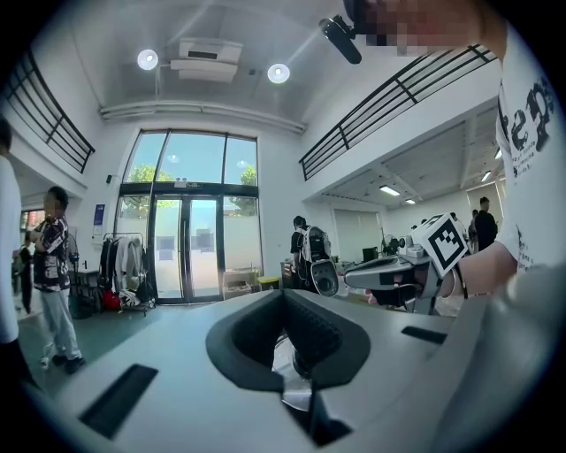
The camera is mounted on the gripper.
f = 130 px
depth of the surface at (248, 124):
380.9 cm
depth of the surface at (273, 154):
413.9 cm
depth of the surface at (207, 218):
323.9 cm
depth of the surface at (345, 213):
513.9 cm
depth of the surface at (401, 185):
352.6 cm
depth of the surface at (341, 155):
280.2 cm
